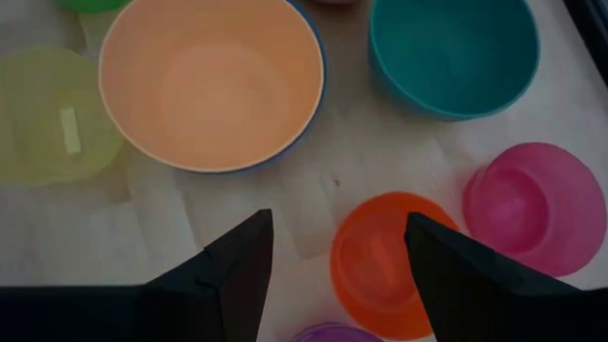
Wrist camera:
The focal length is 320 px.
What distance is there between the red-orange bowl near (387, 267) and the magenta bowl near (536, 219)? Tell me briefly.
Around 16.6 centimetres, point to point.
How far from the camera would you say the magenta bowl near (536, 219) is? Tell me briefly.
It's roughly 32.1 centimetres from the lens.
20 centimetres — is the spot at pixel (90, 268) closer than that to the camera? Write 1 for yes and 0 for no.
0
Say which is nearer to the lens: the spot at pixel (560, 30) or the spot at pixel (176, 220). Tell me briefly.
The spot at pixel (176, 220) is the nearer one.
